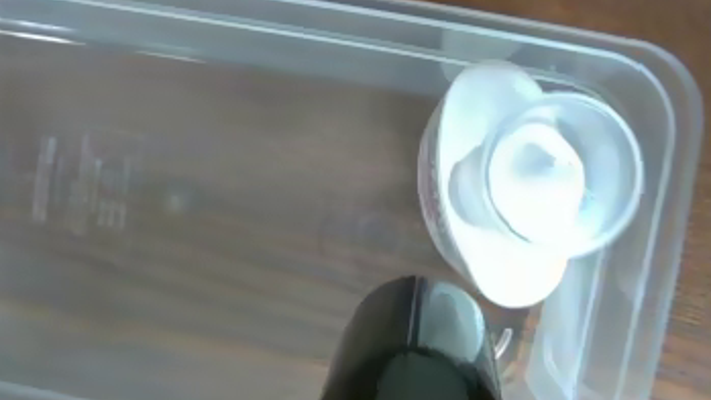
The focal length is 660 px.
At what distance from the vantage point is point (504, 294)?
166 mm

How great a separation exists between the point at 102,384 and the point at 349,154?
14.3cm

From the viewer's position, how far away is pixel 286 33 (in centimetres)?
26.7

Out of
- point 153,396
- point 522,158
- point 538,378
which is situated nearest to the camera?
point 522,158

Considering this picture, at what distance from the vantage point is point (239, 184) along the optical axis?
0.886ft

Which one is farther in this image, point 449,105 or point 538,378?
point 538,378

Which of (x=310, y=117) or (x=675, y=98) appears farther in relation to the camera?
(x=310, y=117)

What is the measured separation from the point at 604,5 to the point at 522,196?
0.14m

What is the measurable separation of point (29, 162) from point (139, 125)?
0.05m

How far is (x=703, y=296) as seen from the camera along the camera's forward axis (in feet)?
0.84

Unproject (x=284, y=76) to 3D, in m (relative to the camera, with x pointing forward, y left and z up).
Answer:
(0.267, 0.028, 0.049)

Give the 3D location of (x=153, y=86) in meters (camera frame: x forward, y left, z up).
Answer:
(0.272, 0.081, 0.046)

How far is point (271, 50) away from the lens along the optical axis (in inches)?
10.53

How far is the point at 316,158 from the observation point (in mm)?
267

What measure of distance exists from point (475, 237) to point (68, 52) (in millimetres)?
197

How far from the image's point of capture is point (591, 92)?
164 millimetres

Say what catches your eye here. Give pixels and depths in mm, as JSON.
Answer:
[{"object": "white bottle", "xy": [528, 184], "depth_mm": 151}]

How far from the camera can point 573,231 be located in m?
0.15
